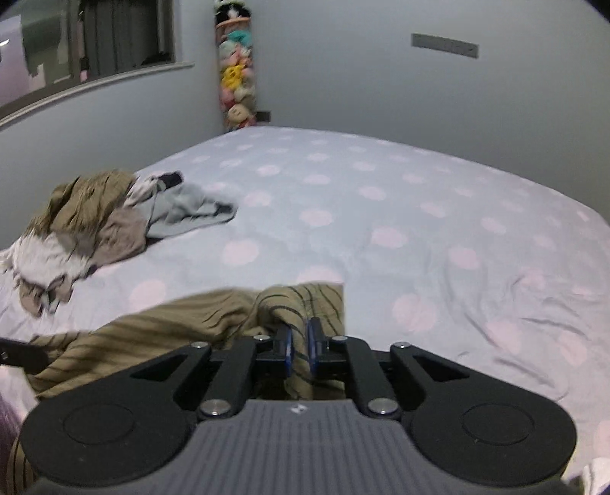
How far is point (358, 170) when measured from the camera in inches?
28.78

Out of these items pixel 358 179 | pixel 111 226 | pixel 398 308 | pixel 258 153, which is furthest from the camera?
pixel 258 153

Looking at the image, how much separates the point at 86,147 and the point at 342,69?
163.1 cm

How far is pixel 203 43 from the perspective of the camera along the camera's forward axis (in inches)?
62.77

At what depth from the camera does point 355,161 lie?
2.571 feet

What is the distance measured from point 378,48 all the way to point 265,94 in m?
0.967

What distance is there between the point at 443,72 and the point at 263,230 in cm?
150.7

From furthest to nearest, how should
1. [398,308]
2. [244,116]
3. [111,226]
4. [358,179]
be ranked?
[244,116], [358,179], [111,226], [398,308]

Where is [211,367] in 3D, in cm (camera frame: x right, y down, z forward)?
(-2.7, 3.7, 7.9)

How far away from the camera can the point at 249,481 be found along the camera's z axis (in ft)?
0.109

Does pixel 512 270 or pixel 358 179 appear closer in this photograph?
pixel 512 270

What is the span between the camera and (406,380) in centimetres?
6.8

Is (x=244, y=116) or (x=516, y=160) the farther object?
(x=244, y=116)

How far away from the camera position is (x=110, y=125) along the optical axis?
123.7cm

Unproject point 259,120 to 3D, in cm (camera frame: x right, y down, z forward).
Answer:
(-32.6, -107.0, 212.1)

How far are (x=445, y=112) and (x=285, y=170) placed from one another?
1233mm

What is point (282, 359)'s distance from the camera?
0.282ft

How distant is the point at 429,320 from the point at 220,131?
2.195 meters

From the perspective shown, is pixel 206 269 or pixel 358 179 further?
pixel 358 179

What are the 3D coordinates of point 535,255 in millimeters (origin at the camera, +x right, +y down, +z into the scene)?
(521, 14, 449)

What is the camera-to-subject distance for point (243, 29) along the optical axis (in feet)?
5.179

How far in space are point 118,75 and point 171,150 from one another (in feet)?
2.246

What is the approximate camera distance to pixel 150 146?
1554mm
